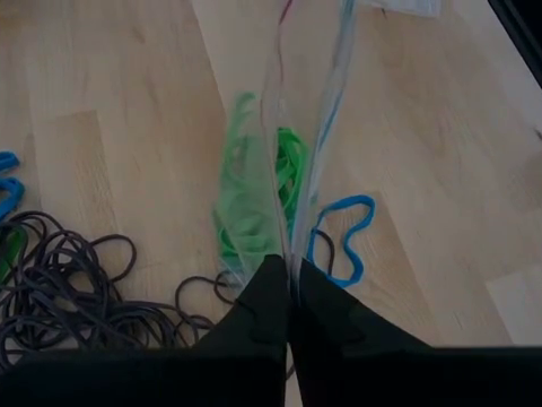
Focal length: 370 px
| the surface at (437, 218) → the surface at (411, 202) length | 0.020 m |
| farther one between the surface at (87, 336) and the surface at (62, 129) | the surface at (62, 129) |
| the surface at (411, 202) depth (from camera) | 0.250 m |
